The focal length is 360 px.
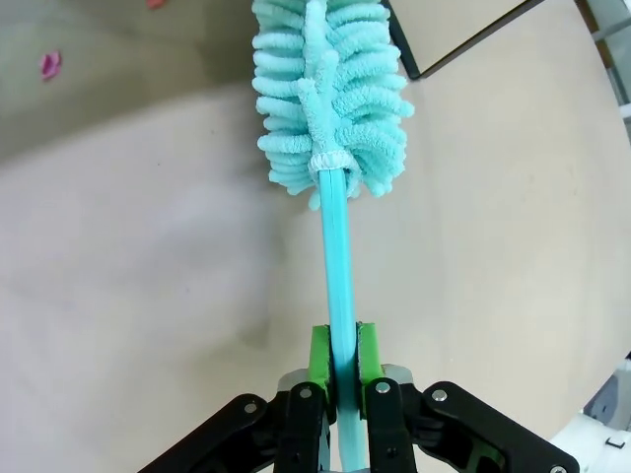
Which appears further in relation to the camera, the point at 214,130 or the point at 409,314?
the point at 409,314

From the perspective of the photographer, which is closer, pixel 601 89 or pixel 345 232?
pixel 345 232

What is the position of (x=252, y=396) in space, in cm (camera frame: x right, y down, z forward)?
(-2.1, 4.7, 10.2)

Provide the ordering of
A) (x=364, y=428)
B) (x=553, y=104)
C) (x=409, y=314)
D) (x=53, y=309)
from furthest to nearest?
1. (x=553, y=104)
2. (x=409, y=314)
3. (x=53, y=309)
4. (x=364, y=428)

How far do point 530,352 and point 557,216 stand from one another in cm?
13.8

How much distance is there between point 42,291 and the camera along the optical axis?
169mm

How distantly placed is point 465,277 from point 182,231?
0.679 ft

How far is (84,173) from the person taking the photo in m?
0.18

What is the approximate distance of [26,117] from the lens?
165 millimetres

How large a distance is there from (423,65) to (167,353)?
0.28m

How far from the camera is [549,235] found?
0.30 meters

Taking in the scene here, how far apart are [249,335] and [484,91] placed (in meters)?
0.28

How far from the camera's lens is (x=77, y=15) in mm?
174

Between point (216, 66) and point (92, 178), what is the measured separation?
0.11 metres

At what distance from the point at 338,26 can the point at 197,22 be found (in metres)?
0.13

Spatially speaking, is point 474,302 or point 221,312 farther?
point 474,302

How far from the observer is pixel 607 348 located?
1.148 ft

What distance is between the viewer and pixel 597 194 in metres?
0.34

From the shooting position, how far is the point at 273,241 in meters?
0.22

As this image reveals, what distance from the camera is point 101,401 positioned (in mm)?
177

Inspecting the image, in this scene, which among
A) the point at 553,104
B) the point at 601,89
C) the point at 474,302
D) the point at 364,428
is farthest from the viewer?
the point at 601,89

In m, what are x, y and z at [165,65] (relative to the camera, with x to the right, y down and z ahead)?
(-0.100, -0.115, 0.197)

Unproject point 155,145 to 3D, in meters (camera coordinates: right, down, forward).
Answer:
(-0.100, -0.059, 0.195)
